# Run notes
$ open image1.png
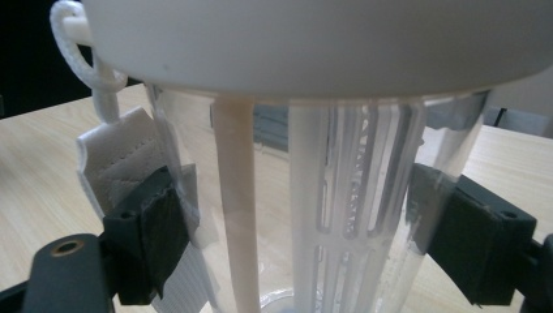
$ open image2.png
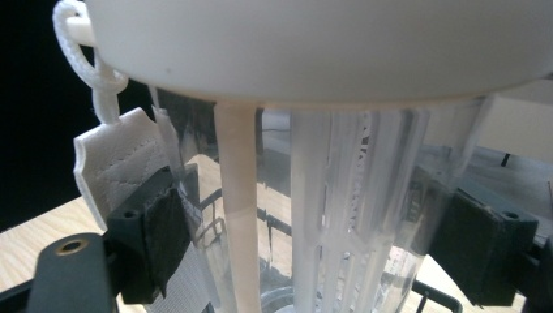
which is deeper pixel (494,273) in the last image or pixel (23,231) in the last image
Pixel (23,231) in the last image is deeper.

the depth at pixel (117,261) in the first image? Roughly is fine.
It's roughly 3 inches from the lens.

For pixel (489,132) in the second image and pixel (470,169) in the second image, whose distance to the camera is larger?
It would be pixel (470,169) in the second image.

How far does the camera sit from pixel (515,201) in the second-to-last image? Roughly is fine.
It's about 11 inches away.

